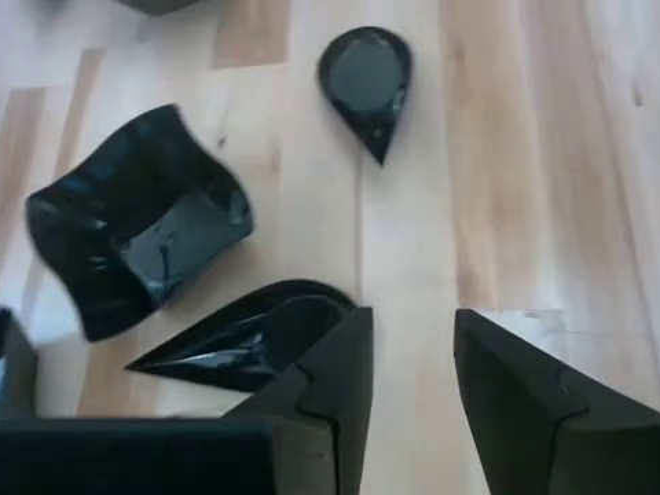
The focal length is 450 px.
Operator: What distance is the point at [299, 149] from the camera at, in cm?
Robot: Somewhere near 23.8 cm.
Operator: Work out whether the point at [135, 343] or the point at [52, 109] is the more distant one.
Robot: The point at [52, 109], by depth.
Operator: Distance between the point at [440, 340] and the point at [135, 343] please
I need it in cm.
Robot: That's roughly 14.4 cm.
